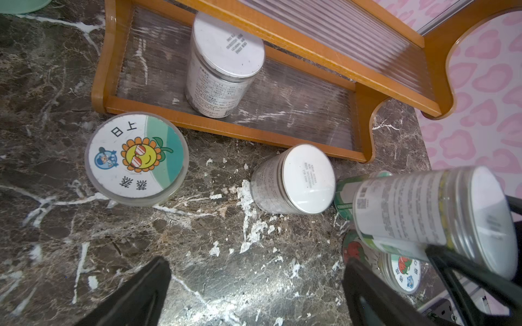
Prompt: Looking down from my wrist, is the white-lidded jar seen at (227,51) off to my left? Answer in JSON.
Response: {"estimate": true}

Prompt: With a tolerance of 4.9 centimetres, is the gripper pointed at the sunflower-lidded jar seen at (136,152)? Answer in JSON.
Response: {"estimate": false}

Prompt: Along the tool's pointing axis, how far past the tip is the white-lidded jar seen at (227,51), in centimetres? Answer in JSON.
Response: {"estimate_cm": 16.4}

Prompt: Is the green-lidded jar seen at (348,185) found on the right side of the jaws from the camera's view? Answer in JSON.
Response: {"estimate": true}

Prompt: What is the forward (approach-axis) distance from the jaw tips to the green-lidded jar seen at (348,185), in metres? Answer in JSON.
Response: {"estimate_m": 0.229}

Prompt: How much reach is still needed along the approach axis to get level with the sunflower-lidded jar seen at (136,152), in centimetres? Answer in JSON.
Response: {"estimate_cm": 9.2}

